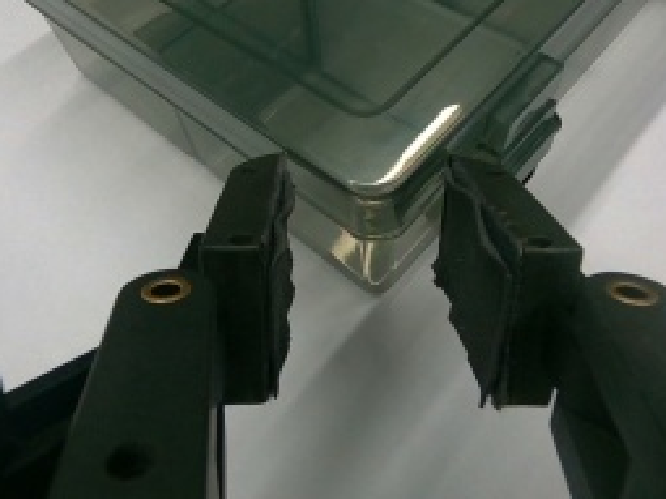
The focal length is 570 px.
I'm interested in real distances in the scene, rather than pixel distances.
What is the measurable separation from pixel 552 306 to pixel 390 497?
0.062 meters

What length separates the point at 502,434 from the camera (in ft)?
0.389

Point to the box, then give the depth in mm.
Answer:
(351,32), 106 mm

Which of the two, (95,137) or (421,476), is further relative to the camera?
(95,137)

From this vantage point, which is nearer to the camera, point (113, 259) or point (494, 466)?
point (494, 466)

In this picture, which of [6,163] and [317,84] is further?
[6,163]

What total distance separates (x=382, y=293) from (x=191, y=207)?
57mm

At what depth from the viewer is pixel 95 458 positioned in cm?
4.7

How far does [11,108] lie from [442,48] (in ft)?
0.471

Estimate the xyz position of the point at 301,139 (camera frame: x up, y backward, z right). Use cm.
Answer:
(1.9, -9.7, -0.5)

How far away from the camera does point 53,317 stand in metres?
0.139

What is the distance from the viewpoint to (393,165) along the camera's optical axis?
93mm

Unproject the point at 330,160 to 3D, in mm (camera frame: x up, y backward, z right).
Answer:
(15, -94, 0)

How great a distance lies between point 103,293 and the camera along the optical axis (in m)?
0.142

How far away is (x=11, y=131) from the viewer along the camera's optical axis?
0.564 feet

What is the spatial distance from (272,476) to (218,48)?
0.088 meters

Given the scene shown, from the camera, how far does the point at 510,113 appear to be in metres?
0.102

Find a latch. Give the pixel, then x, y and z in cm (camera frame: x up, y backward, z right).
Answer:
(526, 121), at (2.4, -10.5, 3.6)

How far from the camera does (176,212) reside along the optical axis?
0.152 m
